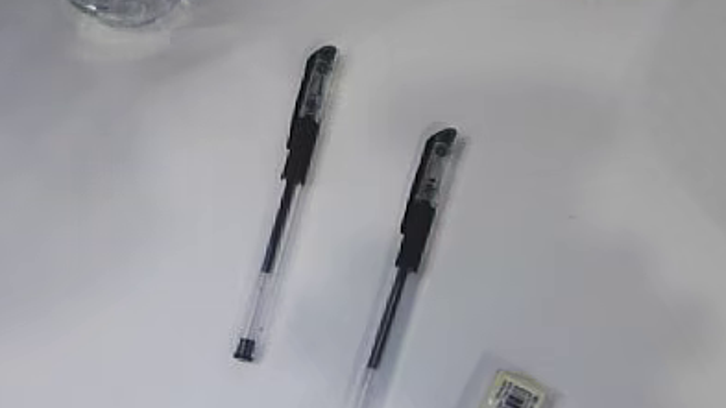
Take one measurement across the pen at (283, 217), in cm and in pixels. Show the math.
Actual size ≈ 14.9 cm
Endpoints: (248, 360), (325, 46)
Size in the image = √((325 − 248)² + (360 − 46)²) = 323 px
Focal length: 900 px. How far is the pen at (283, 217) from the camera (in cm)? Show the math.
Distance from the camera = focal length × actual size / size in the image = 900 × 14.9 / 323 = 41.5 cm
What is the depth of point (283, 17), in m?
0.429
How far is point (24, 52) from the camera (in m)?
0.430
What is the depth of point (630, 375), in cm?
37.3
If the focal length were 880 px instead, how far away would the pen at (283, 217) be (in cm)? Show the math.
Distance from the camera = focal length × actual size / size in the image = 880 × 14.9 / 323 = 40.6 cm
